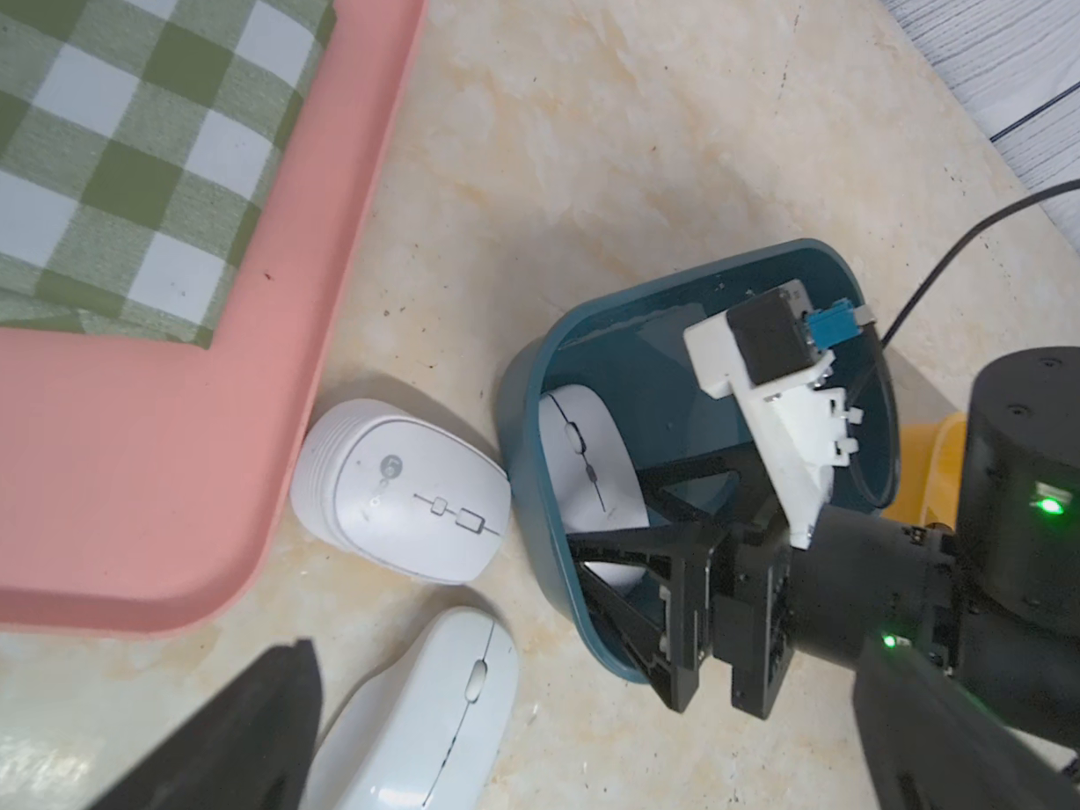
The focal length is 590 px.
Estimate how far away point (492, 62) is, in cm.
31.6
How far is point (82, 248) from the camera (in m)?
0.200
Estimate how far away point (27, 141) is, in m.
0.196
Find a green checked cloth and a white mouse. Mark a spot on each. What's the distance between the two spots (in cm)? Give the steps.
Green checked cloth: at (14, 61), depth ≈ 19.7 cm
White mouse: at (406, 756), depth ≈ 23.5 cm
Difference across the image ≈ 27.2 cm
Depth difference = 23.5 - 19.7 = 3.8 cm
Distance = √(difference across the image² + depth difference²) = √(27.2² + 3.8²) = 27.5 cm
